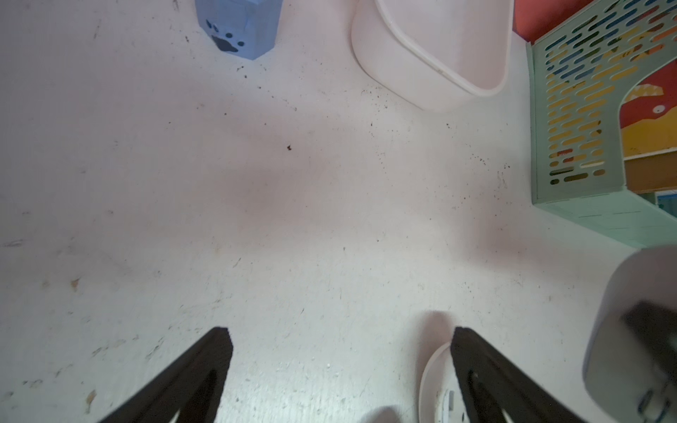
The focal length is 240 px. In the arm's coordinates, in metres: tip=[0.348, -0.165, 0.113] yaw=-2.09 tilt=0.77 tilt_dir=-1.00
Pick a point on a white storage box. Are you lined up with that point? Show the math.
White storage box: at (435, 71)
Where the gripper would land if lowered vertically: (287, 301)
Offset right in the image ≈ 0.109 m
Offset up in the image ≈ 0.182 m
Image right, in the arm's axes = (cos(yaw), sin(yaw)) = (cos(-2.09), sin(-2.09)) = (-0.496, -0.868)
Image up, in the arm's axes = (-sin(yaw), cos(yaw)) = (0.868, -0.496)
Move = offset right × image right + offset up × image up = 0.109 × (-0.496, -0.868) + 0.182 × (0.868, -0.496) = (0.104, -0.185) m
Goal = tip + move = (0.348, -0.165) + (0.104, -0.185) = (0.452, -0.350) m
Distance to move = √(0.104² + (-0.185)²) = 0.212 m
Lined up (within 0.02 m)? 0.212 ≥ 0.02, so no
